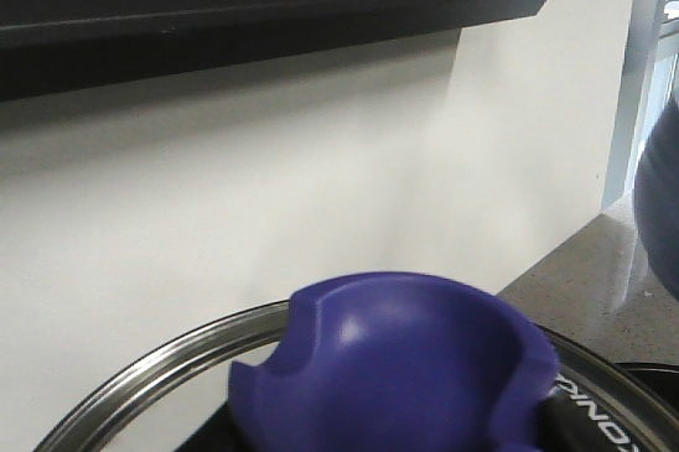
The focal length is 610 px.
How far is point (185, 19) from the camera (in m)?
0.23
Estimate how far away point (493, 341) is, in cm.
12.6
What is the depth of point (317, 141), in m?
0.40
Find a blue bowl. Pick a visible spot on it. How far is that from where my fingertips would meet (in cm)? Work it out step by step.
Where the fingertips would meet: pixel (395, 436), depth ≈ 11.6 cm
Blue bowl: pixel (394, 399), depth ≈ 12.1 cm
Forward = object depth - fingertip depth = 12.1 - 11.6 = 0.5 cm
Right of the fingertips ≈ 0.0 cm
Down from the fingertips ≈ -0.6 cm
Straight-line distance = sqrt(forward^2 + right^2 + down^2) = sqrt(0.5^2 + 0.0^2 + (-0.6)^2) = 0.8 cm
